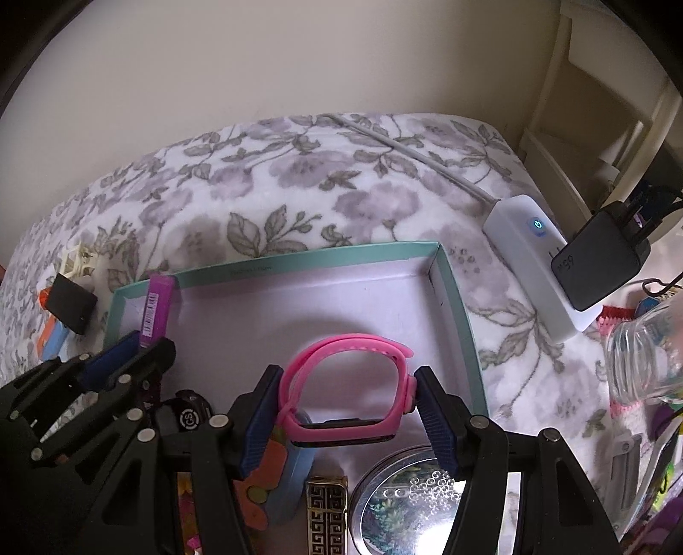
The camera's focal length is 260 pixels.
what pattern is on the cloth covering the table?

It has a floral print with flowers and leafy stems.

Is distance camera to the pink wristband watch @ <341, 384> smaller than 7 cm? Return a boolean.

False

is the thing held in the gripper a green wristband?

No, the wristband is pink.

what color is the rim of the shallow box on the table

The box's rim is teal green.

